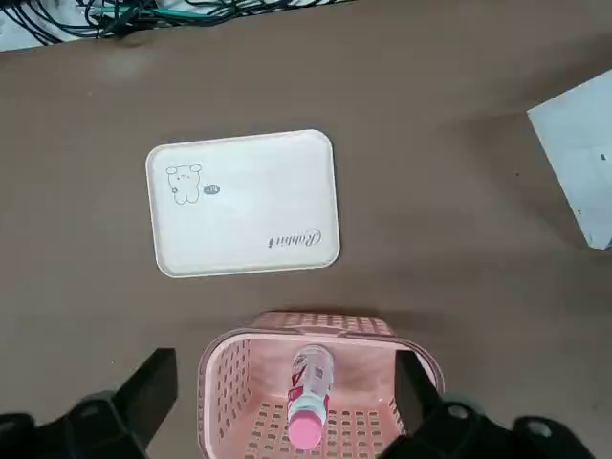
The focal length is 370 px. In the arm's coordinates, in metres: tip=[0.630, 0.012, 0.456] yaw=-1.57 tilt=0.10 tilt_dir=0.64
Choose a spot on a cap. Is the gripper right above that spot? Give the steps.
Cap: pixel (304, 430)
Spot straight below the gripper: (324, 252)
Offset right in the picture ≈ -0.016 m
Offset up in the picture ≈ -0.184 m
Picture right, in the arm's axes = (cos(yaw), sin(yaw)) = (cos(-1.57), sin(-1.57)) = (0.001, -1.000)
Picture up, in the arm's axes = (-sin(yaw), cos(yaw)) = (1.000, 0.001)
Move = offset right * picture right + offset up * picture up = -0.016 * (0.001, -1.000) + (-0.184) * (1.000, 0.001) = (-0.184, 0.016) m
New position = tip + move = (0.630, 0.012) + (-0.184, 0.016) = (0.446, 0.028) m
Distance to move = sqrt((-0.184)^2 + 0.016^2) = 0.185 m
Lined up (within 0.02 m)? 0.185 >= 0.02, so no
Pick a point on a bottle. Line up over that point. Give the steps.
Bottle: pixel (313, 362)
Spot straight below the gripper: (324, 252)
Offset right in the picture ≈ -0.014 m
Offset up in the picture ≈ -0.154 m
Picture right, in the arm's axes = (cos(yaw), sin(yaw)) = (cos(-1.57), sin(-1.57)) = (0.001, -1.000)
Picture up, in the arm's axes = (-sin(yaw), cos(yaw)) = (1.000, 0.001)
Move = offset right * picture right + offset up * picture up = -0.014 * (0.001, -1.000) + (-0.154) * (1.000, 0.001) = (-0.154, 0.014) m
New position = tip + move = (0.630, 0.012) + (-0.154, 0.014) = (0.476, 0.026) m
Distance to move = sqrt((-0.154)^2 + 0.014^2) = 0.155 m
Lined up already (within 0.02 m)? 0.155 >= 0.02, so no
